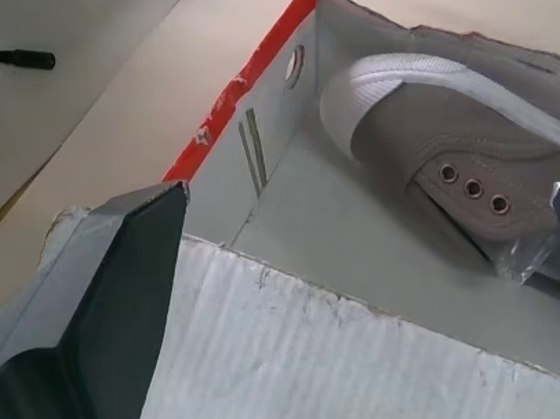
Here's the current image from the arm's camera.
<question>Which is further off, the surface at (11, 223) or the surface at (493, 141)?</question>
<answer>The surface at (11, 223).</answer>
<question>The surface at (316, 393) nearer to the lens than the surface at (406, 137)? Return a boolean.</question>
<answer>True</answer>
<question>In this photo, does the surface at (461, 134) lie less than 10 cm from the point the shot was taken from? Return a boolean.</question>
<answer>False</answer>
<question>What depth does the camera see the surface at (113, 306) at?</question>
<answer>7.5 cm.</answer>
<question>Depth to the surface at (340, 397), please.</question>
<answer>16.9 cm.</answer>
